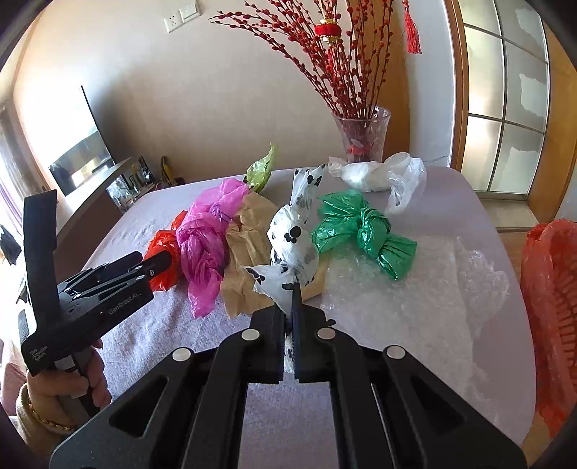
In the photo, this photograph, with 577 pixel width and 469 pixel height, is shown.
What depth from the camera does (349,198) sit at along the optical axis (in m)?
0.241

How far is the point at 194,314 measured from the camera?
0.158 m

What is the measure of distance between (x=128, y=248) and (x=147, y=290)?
0.855ft

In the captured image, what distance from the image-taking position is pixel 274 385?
139 millimetres

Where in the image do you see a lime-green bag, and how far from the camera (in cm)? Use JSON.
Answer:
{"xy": [261, 169], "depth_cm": 29.4}

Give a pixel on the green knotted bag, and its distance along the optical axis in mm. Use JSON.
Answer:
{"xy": [364, 227], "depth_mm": 192}

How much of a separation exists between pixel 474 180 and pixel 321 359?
1535 mm

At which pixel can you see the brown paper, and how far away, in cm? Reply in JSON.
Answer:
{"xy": [249, 231], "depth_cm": 21.5}

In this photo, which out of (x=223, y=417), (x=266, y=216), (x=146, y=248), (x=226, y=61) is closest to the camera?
(x=223, y=417)

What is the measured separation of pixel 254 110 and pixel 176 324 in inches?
32.55

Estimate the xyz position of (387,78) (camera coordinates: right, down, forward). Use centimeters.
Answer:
(33.2, -52.3, 55.7)

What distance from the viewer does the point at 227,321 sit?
18.9 cm

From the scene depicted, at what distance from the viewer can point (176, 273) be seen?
0.209 meters

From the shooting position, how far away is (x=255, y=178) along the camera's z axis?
0.300 meters

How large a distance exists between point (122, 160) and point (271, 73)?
1064 mm

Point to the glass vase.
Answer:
(362, 133)

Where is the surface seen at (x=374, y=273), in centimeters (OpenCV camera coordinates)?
(7.7, 3.5, 18.5)

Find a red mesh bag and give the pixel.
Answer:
[552,307]

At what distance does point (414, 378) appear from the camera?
0.172 ft

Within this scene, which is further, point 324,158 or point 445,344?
point 324,158

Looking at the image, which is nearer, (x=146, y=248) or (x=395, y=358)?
(x=395, y=358)

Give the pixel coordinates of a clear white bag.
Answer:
(382, 176)

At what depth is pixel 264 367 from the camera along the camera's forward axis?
0.067m
